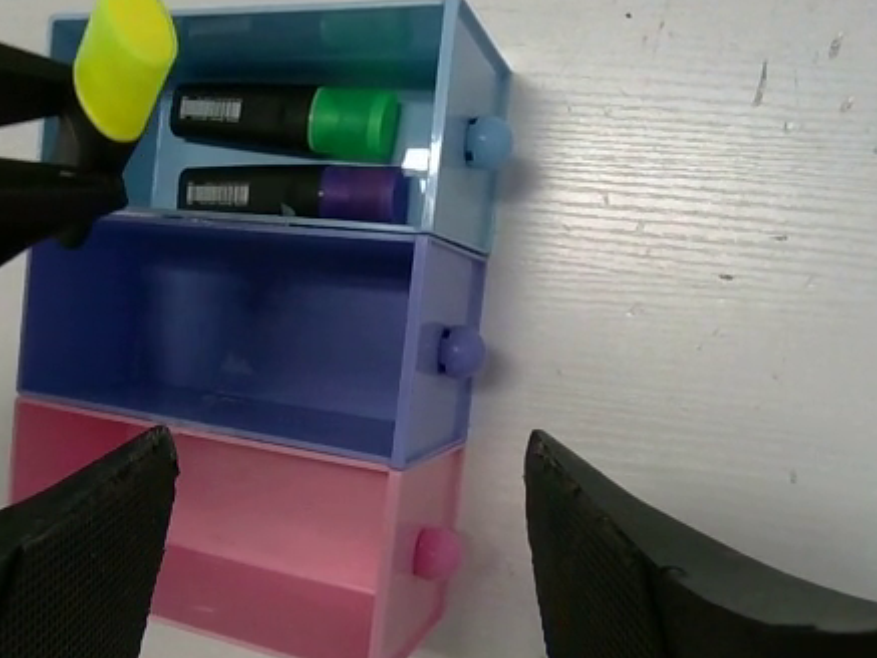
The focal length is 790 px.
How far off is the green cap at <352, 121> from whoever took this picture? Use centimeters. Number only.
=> 30.9
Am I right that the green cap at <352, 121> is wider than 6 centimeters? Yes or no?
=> No.
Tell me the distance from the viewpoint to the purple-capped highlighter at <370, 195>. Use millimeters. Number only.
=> 308
